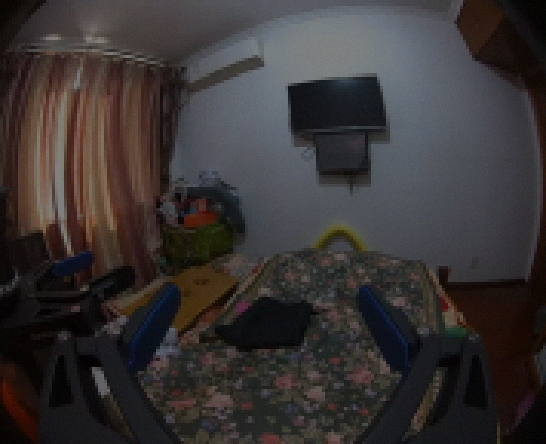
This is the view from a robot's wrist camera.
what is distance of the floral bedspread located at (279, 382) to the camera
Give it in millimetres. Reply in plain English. That's 340 mm.
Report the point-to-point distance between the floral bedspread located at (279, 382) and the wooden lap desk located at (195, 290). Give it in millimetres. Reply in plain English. Somewhere around 671 mm.
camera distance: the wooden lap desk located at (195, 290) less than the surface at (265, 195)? Yes
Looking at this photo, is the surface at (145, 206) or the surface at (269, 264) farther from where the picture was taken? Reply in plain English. The more distant is the surface at (145, 206).
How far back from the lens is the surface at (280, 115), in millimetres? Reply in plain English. It's 1603 mm away.
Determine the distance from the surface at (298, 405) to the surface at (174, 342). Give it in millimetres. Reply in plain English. 510 mm
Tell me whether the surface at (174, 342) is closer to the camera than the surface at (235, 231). Yes
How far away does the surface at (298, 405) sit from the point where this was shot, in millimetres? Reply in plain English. Around 263 mm.
